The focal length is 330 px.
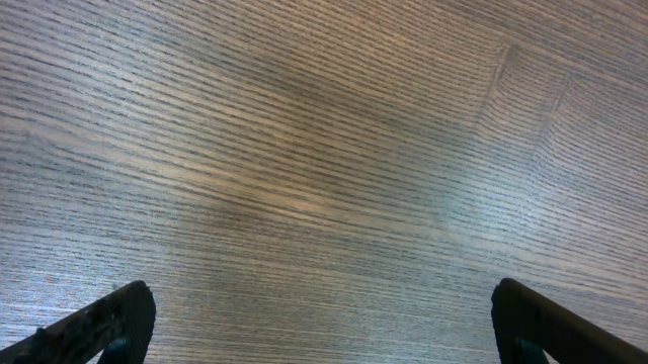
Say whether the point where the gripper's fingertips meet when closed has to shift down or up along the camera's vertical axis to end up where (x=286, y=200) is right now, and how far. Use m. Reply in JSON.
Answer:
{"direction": "up", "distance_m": 0.026}

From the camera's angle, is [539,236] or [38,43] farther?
[539,236]

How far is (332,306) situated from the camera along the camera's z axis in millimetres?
152

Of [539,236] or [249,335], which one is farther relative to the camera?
[539,236]

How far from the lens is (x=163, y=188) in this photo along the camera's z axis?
125mm

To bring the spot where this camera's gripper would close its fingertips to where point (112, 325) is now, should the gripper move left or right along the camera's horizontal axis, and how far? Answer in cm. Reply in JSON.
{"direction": "left", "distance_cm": 4.9}

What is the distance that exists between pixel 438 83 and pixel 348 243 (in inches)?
3.14

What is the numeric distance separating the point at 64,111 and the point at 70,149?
1.3 cm

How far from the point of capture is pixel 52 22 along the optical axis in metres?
0.107

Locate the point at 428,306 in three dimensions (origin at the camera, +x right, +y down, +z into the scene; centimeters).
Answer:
(5.2, 6.2, 16.4)

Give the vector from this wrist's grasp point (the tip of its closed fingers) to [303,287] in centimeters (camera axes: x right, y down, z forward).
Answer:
(-0.9, 1.3, 5.2)

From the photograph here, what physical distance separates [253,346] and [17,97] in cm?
13.0

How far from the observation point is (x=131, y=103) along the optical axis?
4.59 inches

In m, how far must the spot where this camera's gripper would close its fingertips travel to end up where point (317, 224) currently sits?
0.049

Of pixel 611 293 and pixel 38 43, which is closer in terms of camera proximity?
pixel 38 43

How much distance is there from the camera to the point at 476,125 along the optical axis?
0.487 feet

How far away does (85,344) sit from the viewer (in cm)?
6.8

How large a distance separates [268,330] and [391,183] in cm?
8.6

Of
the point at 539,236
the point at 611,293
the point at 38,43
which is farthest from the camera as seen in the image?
the point at 611,293

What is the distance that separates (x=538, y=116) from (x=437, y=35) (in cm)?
6.5

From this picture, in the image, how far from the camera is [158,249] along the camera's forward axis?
0.129 metres

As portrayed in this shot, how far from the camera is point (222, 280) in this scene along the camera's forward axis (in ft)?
0.453

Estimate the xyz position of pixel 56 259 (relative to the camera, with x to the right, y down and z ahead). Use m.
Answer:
(-0.101, 0.029, 0.122)

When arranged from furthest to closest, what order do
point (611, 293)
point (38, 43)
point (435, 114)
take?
point (611, 293)
point (435, 114)
point (38, 43)

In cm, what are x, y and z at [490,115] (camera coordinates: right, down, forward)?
(7.5, -3.1, 14.9)

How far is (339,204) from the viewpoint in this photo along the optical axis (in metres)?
0.142

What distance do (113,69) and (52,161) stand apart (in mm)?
39
